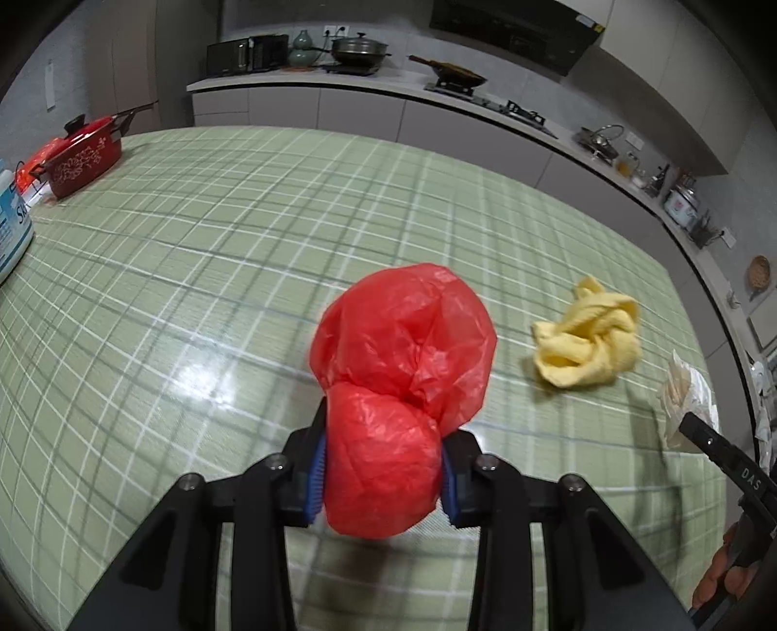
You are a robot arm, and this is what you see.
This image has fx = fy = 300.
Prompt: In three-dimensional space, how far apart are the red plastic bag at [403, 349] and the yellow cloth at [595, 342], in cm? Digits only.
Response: 17.8

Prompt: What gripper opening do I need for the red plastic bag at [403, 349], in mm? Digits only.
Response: 54

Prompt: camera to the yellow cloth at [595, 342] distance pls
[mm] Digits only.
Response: 182

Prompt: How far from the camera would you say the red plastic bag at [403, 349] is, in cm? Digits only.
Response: 9.6

